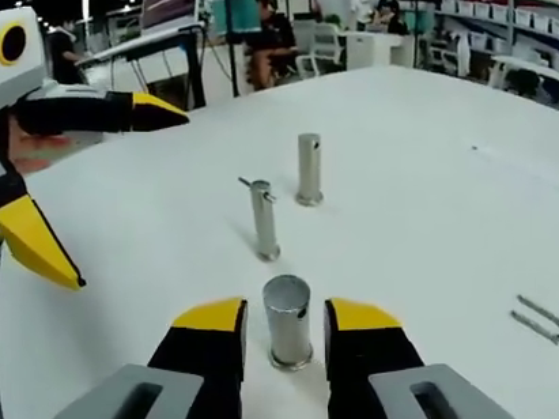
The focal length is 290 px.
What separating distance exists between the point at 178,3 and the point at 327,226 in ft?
2.10

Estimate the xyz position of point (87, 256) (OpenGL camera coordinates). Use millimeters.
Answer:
(-175, -49, -222)

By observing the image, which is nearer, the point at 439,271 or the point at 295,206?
the point at 439,271

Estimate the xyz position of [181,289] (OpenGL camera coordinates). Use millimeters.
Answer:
(-70, -60, -197)

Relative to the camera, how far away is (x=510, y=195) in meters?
0.25

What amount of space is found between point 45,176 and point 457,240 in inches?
22.24

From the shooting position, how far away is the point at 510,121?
17.36 inches

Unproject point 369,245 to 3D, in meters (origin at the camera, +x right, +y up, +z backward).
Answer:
(0.072, -0.030, -0.223)

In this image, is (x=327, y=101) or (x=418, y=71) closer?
(x=327, y=101)

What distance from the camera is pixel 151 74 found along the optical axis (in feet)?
5.64

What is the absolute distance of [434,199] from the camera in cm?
26.4

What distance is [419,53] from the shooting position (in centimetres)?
337.4

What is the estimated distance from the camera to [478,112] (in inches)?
19.03

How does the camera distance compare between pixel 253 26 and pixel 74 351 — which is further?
pixel 253 26

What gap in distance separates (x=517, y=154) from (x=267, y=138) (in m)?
0.40

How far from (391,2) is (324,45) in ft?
4.86

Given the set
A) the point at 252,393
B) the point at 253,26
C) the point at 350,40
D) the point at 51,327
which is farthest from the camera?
the point at 350,40

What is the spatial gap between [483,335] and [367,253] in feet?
0.37

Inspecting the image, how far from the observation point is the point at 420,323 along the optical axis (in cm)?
16.1

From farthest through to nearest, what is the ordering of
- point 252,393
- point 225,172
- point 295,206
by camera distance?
point 225,172 → point 295,206 → point 252,393

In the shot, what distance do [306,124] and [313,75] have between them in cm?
224.5

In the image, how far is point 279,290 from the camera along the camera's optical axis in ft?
0.38

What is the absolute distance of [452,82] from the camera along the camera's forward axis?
723mm
